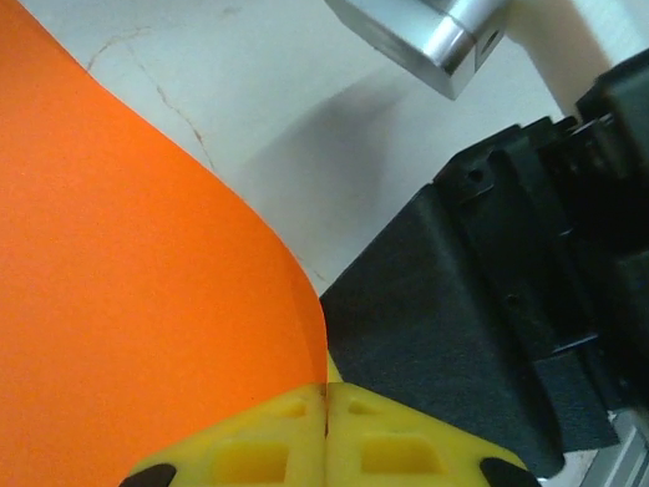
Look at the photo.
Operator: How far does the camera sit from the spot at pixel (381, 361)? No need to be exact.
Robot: 0.10 metres
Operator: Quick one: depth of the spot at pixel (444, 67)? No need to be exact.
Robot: 0.10 metres
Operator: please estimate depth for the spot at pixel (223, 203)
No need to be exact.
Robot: 0.15 metres
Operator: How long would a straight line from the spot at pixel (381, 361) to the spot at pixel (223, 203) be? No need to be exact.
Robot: 0.07 metres
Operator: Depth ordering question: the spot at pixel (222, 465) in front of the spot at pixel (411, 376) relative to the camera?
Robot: Yep
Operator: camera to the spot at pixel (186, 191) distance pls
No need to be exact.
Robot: 0.14 metres
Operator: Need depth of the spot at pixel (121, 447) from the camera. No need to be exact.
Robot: 0.12 metres
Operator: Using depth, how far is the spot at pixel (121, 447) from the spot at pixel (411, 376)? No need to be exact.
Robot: 0.08 metres
